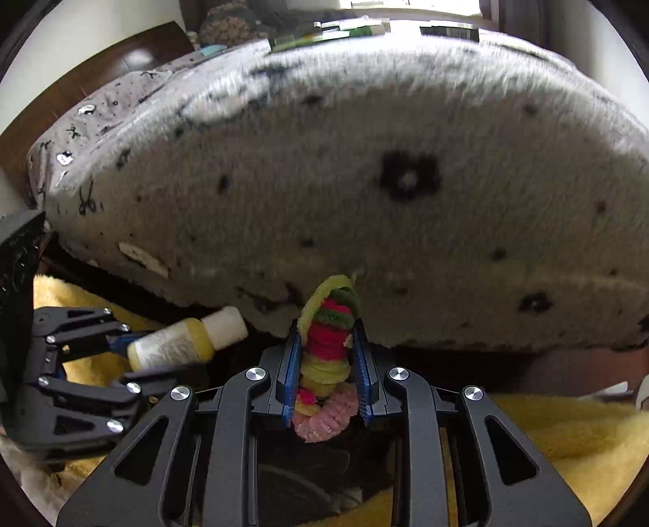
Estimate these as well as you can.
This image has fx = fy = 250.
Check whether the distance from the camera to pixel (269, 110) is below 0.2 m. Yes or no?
Yes
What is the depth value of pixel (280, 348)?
0.101 m
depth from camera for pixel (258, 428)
0.065 m
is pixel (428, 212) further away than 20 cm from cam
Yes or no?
No
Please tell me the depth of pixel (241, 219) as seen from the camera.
0.145 m
